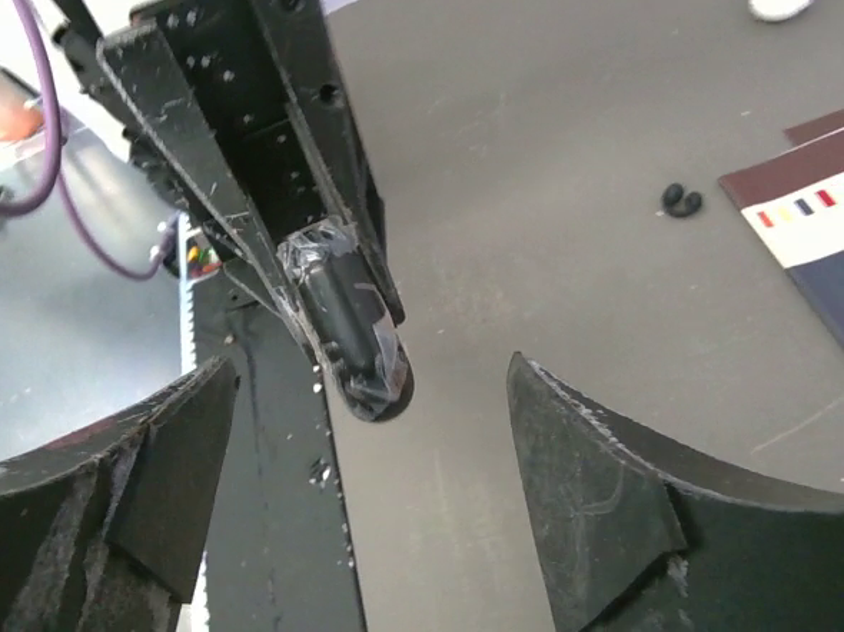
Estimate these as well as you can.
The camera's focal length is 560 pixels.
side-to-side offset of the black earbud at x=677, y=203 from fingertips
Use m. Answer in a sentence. To be in line with the black earbud at x=677, y=203, the fingertips should slide 0.219 m to the right.
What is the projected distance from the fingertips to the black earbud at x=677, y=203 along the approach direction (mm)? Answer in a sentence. Depth-wise, along the approach, the black earbud at x=677, y=203 lies in front of the fingers by 233 mm.
